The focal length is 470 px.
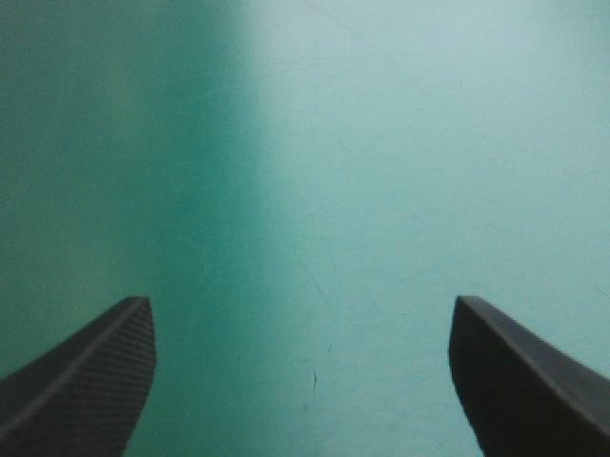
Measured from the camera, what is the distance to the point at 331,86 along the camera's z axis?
0.347 m

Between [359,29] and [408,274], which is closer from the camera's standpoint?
[408,274]

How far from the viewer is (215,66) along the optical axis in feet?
1.195

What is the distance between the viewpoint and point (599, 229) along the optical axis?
0.259 metres

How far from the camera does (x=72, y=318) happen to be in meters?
0.226

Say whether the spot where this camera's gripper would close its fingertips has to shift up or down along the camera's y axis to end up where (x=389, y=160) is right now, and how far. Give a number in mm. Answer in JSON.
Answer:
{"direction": "up", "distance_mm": 60}

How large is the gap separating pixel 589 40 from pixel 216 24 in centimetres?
30.6

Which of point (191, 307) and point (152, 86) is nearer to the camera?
point (191, 307)

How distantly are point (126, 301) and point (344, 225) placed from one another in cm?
16.5

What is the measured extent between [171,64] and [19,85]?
109 millimetres

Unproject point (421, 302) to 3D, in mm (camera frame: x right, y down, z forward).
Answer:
(59, 48, 231)

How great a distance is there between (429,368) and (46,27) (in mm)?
400

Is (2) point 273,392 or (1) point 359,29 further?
(1) point 359,29

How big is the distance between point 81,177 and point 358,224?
0.169 m

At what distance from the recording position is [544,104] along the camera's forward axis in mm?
331

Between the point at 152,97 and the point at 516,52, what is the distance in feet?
0.918

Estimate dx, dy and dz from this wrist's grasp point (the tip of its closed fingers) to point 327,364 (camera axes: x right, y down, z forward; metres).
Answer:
(0.010, 0.040, 0.091)

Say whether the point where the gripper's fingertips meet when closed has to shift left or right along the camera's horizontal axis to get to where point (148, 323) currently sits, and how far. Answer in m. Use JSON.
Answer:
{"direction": "left", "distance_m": 0.039}

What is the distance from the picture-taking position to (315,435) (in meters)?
0.192

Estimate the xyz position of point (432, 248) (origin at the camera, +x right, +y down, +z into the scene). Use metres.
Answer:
(0.070, 0.023, 0.252)

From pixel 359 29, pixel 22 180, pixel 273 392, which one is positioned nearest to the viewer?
pixel 273 392

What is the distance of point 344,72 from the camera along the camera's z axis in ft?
1.174

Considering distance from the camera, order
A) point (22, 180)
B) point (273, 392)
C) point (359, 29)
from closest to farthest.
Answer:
point (273, 392), point (22, 180), point (359, 29)

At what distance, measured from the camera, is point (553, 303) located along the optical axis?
0.231 metres

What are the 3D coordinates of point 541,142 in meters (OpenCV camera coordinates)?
(0.155, -0.040, 0.306)

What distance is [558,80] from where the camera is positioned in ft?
1.145

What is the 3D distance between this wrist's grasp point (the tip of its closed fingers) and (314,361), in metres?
0.100
